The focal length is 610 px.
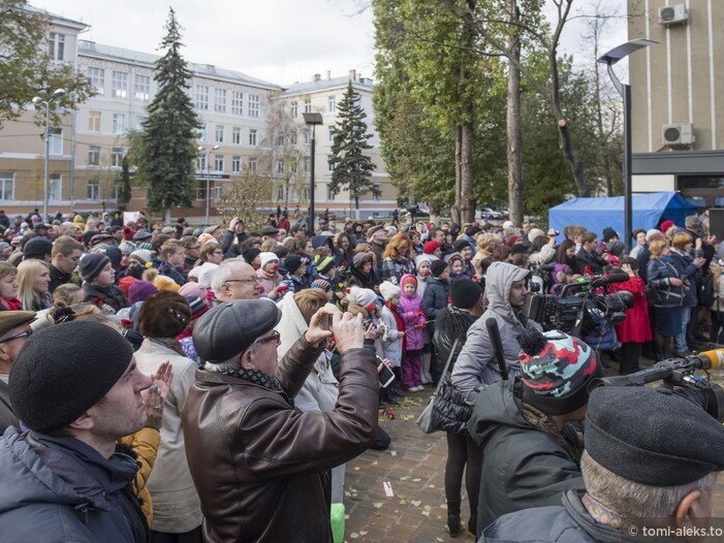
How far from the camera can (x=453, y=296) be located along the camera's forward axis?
536 centimetres

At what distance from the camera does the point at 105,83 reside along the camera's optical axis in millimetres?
57072

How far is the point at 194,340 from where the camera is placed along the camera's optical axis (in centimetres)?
249

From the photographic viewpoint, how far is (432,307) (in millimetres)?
8098

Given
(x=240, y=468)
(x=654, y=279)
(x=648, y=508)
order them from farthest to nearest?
1. (x=654, y=279)
2. (x=240, y=468)
3. (x=648, y=508)

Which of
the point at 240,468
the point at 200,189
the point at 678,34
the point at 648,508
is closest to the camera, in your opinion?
the point at 648,508

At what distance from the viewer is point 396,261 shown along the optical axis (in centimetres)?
925

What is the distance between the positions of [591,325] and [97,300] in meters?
5.00

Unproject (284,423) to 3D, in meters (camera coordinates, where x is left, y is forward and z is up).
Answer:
(0.28, 2.23, -0.56)

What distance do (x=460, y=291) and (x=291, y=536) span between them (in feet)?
10.9

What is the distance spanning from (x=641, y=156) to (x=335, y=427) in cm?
2150

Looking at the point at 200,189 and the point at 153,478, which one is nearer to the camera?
the point at 153,478

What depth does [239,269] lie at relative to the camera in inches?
179

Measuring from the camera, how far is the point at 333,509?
11.8 feet

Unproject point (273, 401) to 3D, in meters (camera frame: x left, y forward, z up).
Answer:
(0.34, 2.33, -0.49)

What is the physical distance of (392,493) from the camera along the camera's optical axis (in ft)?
17.2

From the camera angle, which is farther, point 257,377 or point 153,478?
point 153,478

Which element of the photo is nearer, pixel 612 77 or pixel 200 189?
pixel 612 77

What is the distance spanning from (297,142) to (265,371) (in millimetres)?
62953

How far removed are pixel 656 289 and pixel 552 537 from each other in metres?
8.27

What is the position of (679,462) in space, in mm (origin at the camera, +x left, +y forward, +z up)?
(-797, 1513, -482)

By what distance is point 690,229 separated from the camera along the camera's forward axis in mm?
10717

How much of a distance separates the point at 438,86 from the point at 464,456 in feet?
62.6
